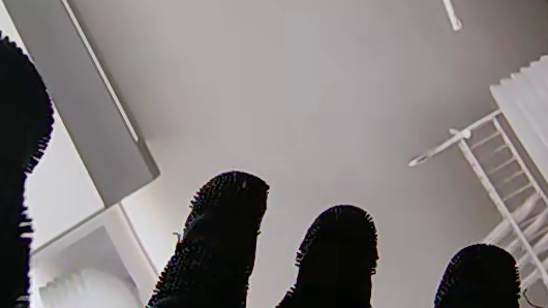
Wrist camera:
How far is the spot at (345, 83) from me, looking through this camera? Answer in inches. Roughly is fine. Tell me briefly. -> From where the picture was taken, the spot at (345, 83) is about 17in away.
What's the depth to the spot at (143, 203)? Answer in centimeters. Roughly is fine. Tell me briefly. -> The distance between the lens and the spot at (143, 203) is 46cm.
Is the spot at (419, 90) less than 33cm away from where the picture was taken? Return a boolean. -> False
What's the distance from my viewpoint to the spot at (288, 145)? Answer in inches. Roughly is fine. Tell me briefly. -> From the viewpoint of this photo, the spot at (288, 145) is 17in away.
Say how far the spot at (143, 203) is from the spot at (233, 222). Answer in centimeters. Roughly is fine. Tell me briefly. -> The distance from the spot at (143, 203) to the spot at (233, 222) is 33cm.
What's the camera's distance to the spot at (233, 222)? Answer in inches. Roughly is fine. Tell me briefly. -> Seen from the camera, the spot at (233, 222) lies at a depth of 6in.
